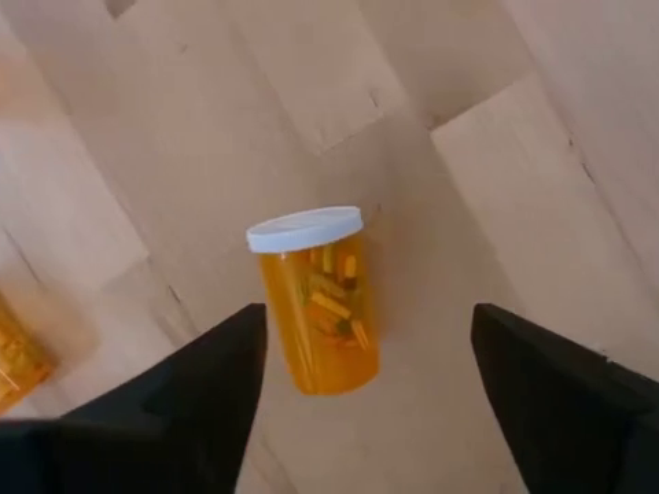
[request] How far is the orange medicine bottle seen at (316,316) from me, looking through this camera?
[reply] roughly 15.6 centimeters
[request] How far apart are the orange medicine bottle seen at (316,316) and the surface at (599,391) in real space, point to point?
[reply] roughly 10.3 centimeters
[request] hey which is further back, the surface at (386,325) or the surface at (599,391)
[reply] the surface at (386,325)
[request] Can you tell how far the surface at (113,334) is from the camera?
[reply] roughly 23.4 centimeters
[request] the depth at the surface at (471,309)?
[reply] roughly 18.9 centimeters
